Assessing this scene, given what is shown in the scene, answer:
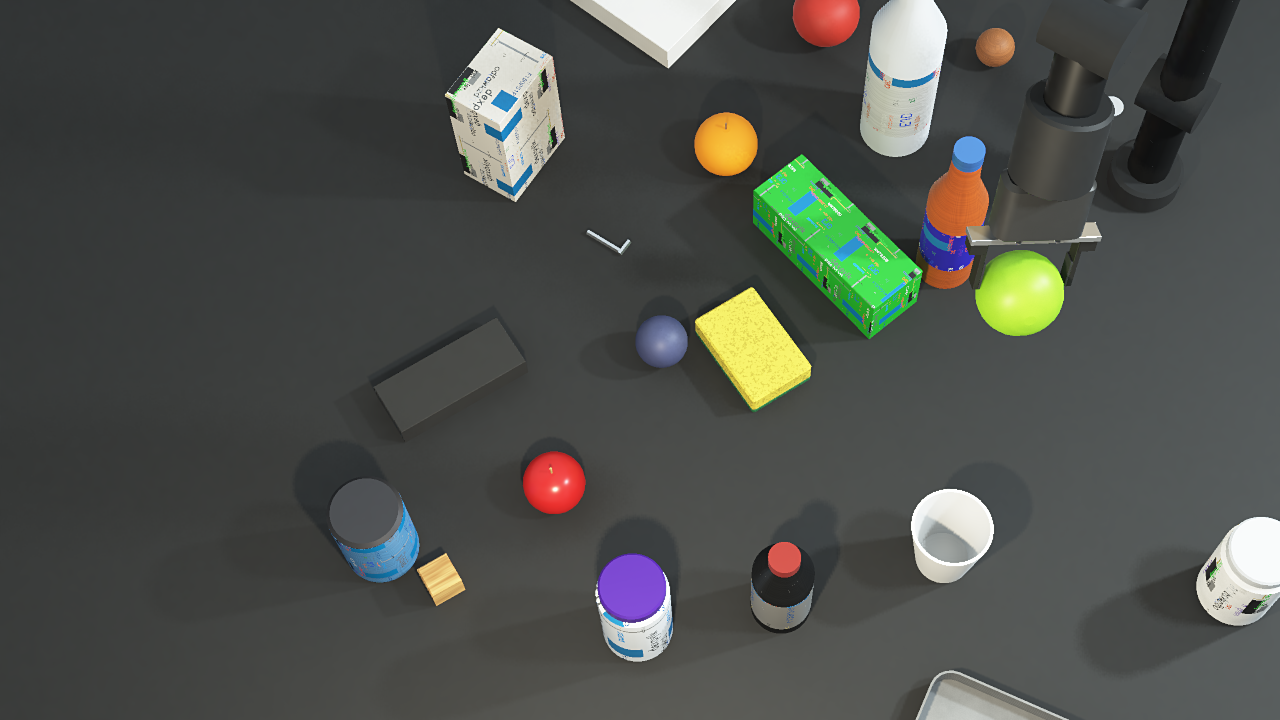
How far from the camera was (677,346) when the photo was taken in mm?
1889

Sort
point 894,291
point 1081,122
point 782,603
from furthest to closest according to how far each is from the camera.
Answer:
1. point 894,291
2. point 782,603
3. point 1081,122

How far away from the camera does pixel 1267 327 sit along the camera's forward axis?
1.92 metres

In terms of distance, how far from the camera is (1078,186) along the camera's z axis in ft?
4.87

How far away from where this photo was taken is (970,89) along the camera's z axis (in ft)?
6.74

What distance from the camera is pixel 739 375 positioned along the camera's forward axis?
1.89 metres

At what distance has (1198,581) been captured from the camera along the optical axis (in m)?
1.79

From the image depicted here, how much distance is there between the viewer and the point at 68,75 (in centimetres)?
211.6

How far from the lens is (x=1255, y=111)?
6.653ft

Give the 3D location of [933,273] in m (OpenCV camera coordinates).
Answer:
(0.307, -0.090, 1.930)

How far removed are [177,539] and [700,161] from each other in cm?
67.7

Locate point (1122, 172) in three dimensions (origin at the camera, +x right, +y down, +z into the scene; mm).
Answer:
(513, -199, 1963)

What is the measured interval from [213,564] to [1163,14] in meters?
1.20

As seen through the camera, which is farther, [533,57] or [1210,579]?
[533,57]

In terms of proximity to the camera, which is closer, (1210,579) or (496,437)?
(1210,579)

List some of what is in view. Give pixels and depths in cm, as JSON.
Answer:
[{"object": "bottle", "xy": [951, 217], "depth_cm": 182.3}, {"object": "jar", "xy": [1243, 573], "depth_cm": 168.0}]

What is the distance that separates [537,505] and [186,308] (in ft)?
1.51

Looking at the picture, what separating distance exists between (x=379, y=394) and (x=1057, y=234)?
2.379 feet
